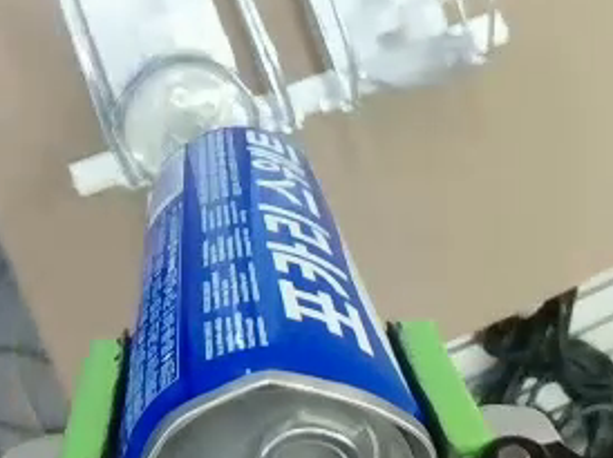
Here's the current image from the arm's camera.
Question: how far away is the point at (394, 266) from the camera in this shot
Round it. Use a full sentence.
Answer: From where the picture was taken, the point at (394, 266) is about 46 cm away.

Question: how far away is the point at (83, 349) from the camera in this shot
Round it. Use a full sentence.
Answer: From where the picture was taken, the point at (83, 349) is about 44 cm away.

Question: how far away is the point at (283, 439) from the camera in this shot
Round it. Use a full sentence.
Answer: From where the picture was taken, the point at (283, 439) is about 12 cm away.

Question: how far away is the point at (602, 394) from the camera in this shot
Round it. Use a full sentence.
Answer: From where the picture was taken, the point at (602, 394) is about 63 cm away.

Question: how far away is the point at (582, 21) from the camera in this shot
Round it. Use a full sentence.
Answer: From where the picture was taken, the point at (582, 21) is about 44 cm away.

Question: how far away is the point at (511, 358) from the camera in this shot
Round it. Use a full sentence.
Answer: From where the picture was taken, the point at (511, 358) is about 62 cm away.

